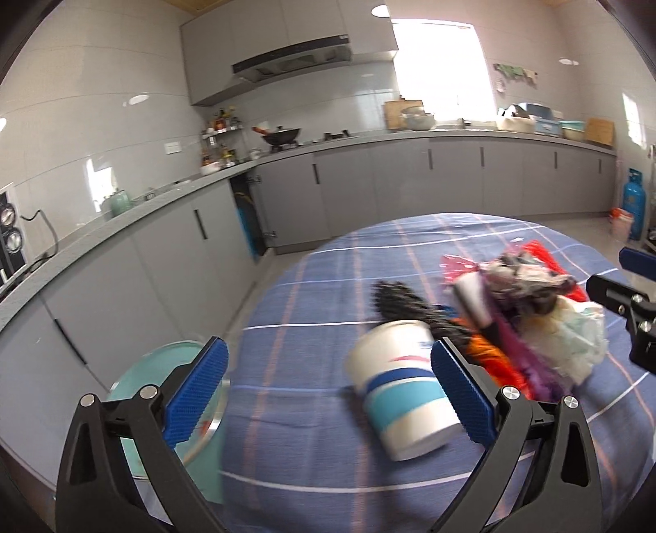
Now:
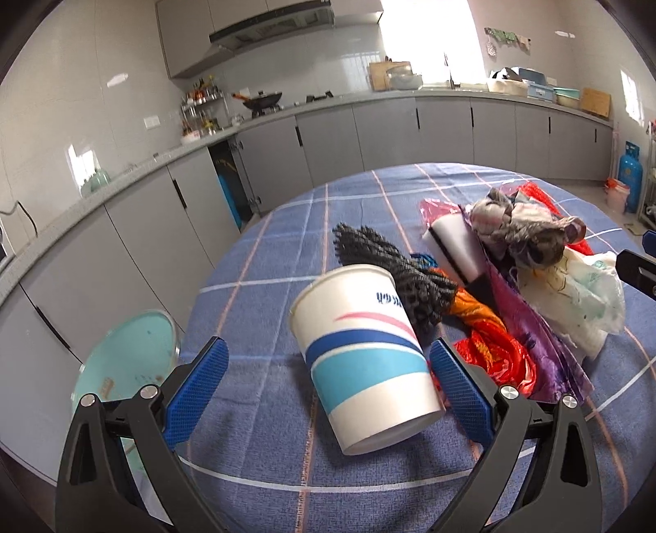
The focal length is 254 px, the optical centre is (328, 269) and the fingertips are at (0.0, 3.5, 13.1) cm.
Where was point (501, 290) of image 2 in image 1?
[507, 335]
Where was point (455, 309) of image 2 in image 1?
[470, 350]
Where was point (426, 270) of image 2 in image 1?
[449, 320]
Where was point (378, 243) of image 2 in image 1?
[409, 296]
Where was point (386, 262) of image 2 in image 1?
[417, 313]
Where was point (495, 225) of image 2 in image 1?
[504, 284]
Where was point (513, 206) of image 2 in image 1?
[519, 268]
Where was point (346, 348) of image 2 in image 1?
[394, 383]
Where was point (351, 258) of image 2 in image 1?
[387, 308]
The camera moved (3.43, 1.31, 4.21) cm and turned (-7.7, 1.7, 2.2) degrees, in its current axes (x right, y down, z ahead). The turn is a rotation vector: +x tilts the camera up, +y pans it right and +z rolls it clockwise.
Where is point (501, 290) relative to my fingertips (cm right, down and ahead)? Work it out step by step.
Match in image 1: (507, 335)
Lens distortion: too large to triangulate
Depth ≈ 14.5 cm
Right of the camera ≈ 11.9 cm
Down from the camera ≈ 1.4 cm
From the fingertips = (right, down, depth) − fingertips = (11.9, 1.4, 14.5) − (0.0, 3.5, 13.1) = (11.9, -2.1, 1.4) cm
Between the fingers? no
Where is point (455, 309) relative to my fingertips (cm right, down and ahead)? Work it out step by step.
Match in image 1: (470, 350)
Lens distortion: too large to triangulate
Depth ≈ 15.4 cm
Right of the camera ≈ 8.5 cm
Down from the camera ≈ 2.7 cm
From the fingertips = (right, down, depth) − fingertips = (8.5, 2.7, 15.4) − (0.0, 3.5, 13.1) = (8.5, -0.8, 2.3) cm
Between the fingers? no
